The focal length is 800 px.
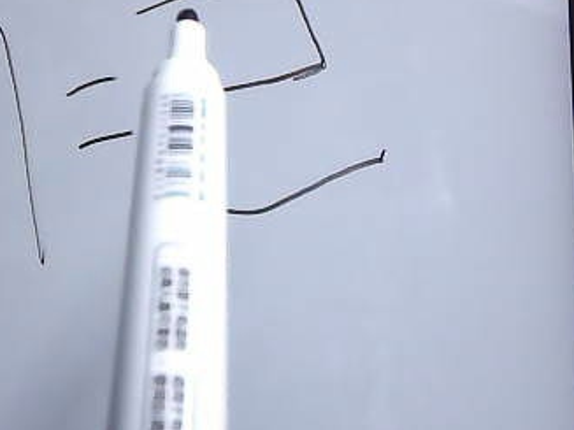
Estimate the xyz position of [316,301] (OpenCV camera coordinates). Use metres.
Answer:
(0.016, 0.045, 0.423)

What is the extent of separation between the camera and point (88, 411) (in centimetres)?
46.4

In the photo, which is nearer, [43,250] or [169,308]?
[169,308]

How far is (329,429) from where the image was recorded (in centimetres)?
44.9

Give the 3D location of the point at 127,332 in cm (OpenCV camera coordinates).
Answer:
(-2.1, 1.6, 10.5)

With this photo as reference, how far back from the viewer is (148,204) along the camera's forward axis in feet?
0.380

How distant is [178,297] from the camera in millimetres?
105

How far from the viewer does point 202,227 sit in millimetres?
115

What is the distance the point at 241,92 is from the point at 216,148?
26.6 centimetres

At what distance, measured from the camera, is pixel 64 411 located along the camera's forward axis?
1.530 ft

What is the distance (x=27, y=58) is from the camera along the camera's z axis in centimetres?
39.5

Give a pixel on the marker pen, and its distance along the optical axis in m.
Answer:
[174, 304], 0.105 m

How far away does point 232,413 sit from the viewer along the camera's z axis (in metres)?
0.453

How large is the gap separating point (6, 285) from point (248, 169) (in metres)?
0.157

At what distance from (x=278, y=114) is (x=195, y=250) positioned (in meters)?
0.285

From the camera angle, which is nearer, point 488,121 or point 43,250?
point 488,121

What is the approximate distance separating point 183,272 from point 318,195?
0.974 ft

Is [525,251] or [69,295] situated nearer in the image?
[525,251]
